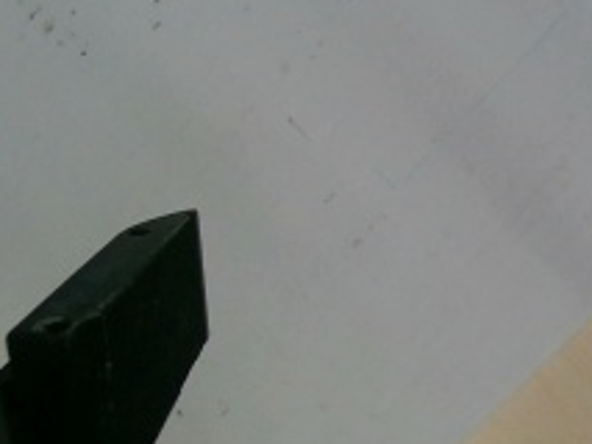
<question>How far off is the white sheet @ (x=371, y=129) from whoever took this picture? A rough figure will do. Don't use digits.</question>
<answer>Thirty-one centimetres.</answer>
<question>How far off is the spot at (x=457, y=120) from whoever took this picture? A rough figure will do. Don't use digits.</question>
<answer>Thirty centimetres.</answer>
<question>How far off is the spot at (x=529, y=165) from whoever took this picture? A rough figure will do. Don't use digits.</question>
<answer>Thirty centimetres.</answer>
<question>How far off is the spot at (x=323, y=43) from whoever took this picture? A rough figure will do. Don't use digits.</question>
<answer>Thirty-one centimetres.</answer>
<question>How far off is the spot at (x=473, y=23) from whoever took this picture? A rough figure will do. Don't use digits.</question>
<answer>Thirty centimetres.</answer>
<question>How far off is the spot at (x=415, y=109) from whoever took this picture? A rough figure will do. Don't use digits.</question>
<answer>Thirty-one centimetres.</answer>
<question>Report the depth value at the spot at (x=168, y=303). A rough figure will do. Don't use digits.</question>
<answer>Nine centimetres.</answer>
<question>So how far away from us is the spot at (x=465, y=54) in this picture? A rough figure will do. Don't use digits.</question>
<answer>Thirty centimetres.</answer>
